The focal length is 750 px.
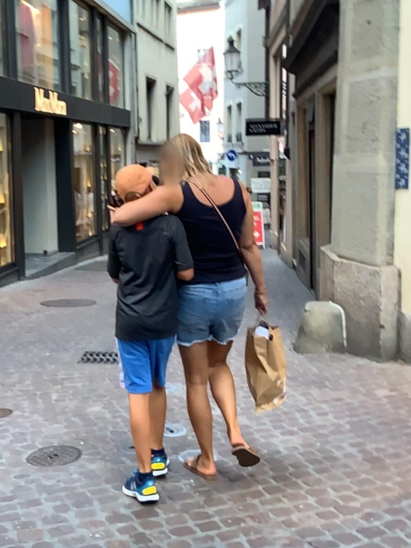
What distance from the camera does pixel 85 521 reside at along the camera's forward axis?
3.16 metres

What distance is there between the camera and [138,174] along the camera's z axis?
3.34 metres

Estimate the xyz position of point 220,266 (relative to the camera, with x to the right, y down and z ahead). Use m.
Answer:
(0.07, -0.03, 3.41)

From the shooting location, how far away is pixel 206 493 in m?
3.46

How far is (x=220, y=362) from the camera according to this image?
11.9 ft

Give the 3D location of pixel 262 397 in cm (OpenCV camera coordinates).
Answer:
(28, 61, 377)

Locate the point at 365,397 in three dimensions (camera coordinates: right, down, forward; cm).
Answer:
(100, 77, 488)

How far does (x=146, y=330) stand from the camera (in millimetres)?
3356

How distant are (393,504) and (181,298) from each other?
1247 millimetres

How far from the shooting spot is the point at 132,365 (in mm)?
3375

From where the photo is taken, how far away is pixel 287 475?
3662 millimetres

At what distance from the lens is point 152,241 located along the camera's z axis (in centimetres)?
328

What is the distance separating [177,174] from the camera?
3342mm
